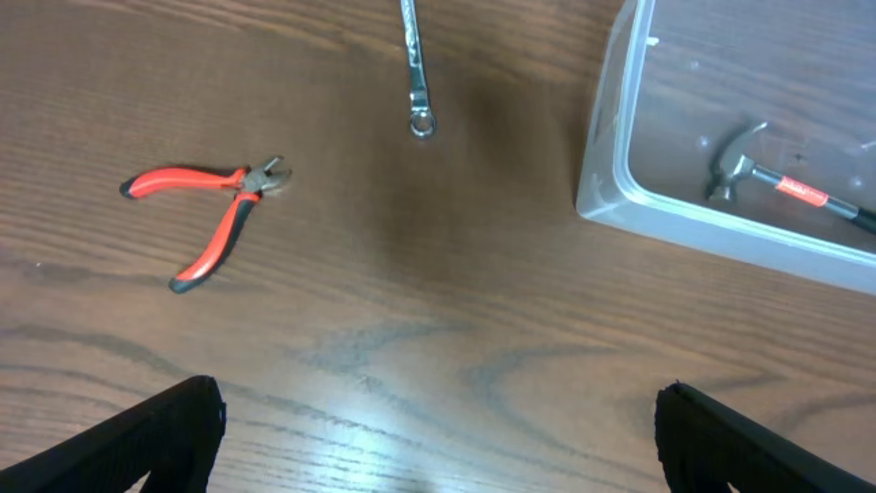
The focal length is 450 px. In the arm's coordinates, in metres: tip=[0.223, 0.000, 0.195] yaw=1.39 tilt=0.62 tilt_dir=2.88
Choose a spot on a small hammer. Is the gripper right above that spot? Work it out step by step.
Small hammer: at (734, 166)
Spot straight below the gripper: (420, 348)
Offset right in the picture ≈ 0.223 m
Offset up in the picture ≈ 0.128 m
Picture right, in the arm's axes = (cos(yaw), sin(yaw)) = (cos(1.39), sin(1.39)) = (0.180, 0.984)
Picture up, in the arm's axes = (-sin(yaw), cos(yaw)) = (-0.984, 0.180)
Move = offset right * picture right + offset up * picture up = 0.223 * (0.180, 0.984) + 0.128 * (-0.984, 0.180) = (-0.086, 0.242) m
Target = tip + move = (0.223, 0.000) + (-0.086, 0.242) = (0.137, 0.242) m
Length of the move = sqrt((-0.086)^2 + 0.242^2) = 0.257 m
Lined up (within 0.02 m)? 0.257 >= 0.02, so no
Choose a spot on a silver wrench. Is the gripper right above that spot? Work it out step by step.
Silver wrench: at (420, 111)
Spot straight below the gripper: (420, 348)
Offset right in the picture ≈ -0.002 m
Offset up in the picture ≈ 0.166 m
Picture right, in the arm's axes = (cos(yaw), sin(yaw)) = (cos(1.39), sin(1.39)) = (0.180, 0.984)
Picture up, in the arm's axes = (-sin(yaw), cos(yaw)) = (-0.984, 0.180)
Move = offset right * picture right + offset up * picture up = -0.002 * (0.180, 0.984) + 0.166 * (-0.984, 0.180) = (-0.164, 0.028) m
Target = tip + move = (0.223, 0.000) + (-0.164, 0.028) = (0.059, 0.028) m
Length of the move = sqrt((-0.164)^2 + 0.028^2) = 0.166 m
Lined up (within 0.02 m)? 0.166 >= 0.02, so no
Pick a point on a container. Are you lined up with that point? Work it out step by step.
Container: at (722, 66)
Spot straight below the gripper: (420, 348)
Offset right in the picture ≈ 0.227 m
Offset up in the picture ≈ 0.211 m
Picture right, in the arm's axes = (cos(yaw), sin(yaw)) = (cos(1.39), sin(1.39)) = (0.180, 0.984)
Picture up, in the arm's axes = (-sin(yaw), cos(yaw)) = (-0.984, 0.180)
Move = offset right * picture right + offset up * picture up = 0.227 * (0.180, 0.984) + 0.211 * (-0.984, 0.180) = (-0.167, 0.261) m
Target = tip + move = (0.223, 0.000) + (-0.167, 0.261) = (0.056, 0.261) m
Length of the move = sqrt((-0.167)^2 + 0.261^2) = 0.310 m
Lined up (within 0.02 m)? 0.310 >= 0.02, so no
